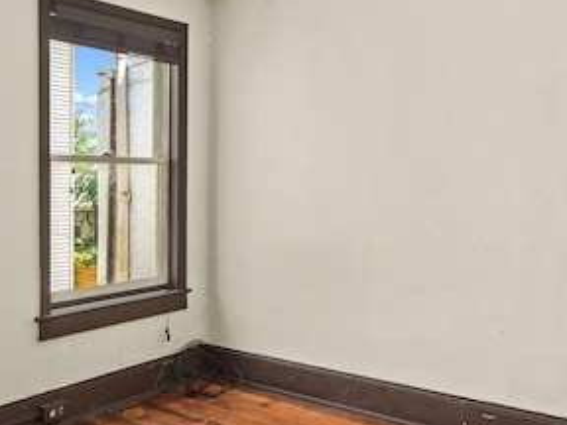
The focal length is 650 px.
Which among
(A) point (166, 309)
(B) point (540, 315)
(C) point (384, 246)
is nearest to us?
(B) point (540, 315)

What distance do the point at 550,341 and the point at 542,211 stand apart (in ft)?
2.00

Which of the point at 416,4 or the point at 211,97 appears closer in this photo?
the point at 416,4

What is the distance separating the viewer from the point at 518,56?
9.78 feet

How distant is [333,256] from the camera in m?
3.78

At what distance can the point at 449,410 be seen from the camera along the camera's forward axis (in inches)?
130

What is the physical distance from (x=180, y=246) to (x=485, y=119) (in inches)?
83.5

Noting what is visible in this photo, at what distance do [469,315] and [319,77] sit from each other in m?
1.60

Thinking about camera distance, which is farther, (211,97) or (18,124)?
(211,97)

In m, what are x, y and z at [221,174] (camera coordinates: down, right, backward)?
(-0.26, -0.39, -4.33)

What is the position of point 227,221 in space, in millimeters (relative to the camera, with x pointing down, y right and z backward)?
(52, -348, -4313)

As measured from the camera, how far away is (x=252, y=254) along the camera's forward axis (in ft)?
13.7

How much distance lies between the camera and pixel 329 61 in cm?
373

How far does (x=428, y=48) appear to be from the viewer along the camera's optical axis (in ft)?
10.8

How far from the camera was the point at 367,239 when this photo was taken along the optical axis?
11.9ft

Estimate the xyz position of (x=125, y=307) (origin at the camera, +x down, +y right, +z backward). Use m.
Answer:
(0.55, -0.90, -3.96)

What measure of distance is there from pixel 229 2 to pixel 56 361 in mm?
2373

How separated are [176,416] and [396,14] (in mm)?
2504

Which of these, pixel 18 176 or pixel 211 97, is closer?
pixel 18 176

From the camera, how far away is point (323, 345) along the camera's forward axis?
3.84 m

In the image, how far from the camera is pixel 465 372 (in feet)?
10.7

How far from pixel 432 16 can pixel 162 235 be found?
2.19 metres

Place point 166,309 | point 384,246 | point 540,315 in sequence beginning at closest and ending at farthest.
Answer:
1. point 540,315
2. point 384,246
3. point 166,309
